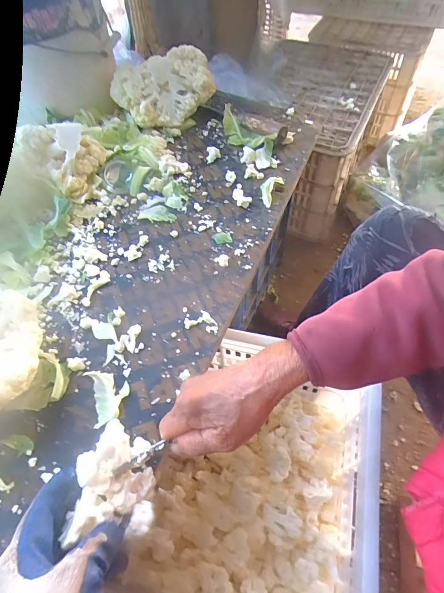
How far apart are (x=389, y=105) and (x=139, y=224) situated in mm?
912

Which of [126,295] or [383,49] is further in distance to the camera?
[383,49]

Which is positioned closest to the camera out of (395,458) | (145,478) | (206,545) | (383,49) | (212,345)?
(145,478)

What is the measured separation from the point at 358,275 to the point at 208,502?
14.43 inches

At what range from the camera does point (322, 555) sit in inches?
17.07

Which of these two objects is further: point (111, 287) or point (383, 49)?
point (383, 49)

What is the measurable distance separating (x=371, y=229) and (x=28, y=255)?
0.436 metres

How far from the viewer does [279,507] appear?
1.589ft

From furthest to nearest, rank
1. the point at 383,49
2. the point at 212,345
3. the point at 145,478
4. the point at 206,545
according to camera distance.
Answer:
1. the point at 383,49
2. the point at 206,545
3. the point at 212,345
4. the point at 145,478

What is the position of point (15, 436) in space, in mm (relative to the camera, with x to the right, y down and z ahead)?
(-208, 141, 358)

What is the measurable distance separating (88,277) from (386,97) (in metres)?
0.983

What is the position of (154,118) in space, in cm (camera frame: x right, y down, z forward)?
(-11.6, -30.9, 61.5)

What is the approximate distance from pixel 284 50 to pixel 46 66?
62.8 cm

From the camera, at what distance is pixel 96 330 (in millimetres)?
421

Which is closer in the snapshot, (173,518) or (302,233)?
(173,518)

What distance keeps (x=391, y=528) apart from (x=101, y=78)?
897 millimetres

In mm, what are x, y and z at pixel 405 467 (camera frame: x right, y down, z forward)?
(340, 318, 659)

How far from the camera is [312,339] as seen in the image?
29.7 centimetres

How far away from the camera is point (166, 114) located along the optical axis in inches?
24.31

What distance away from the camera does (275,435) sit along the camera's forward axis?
1.798 ft

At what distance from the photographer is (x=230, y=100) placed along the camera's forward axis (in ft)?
2.297

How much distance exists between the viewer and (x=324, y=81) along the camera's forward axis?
86.2cm

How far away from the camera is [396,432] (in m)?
0.691
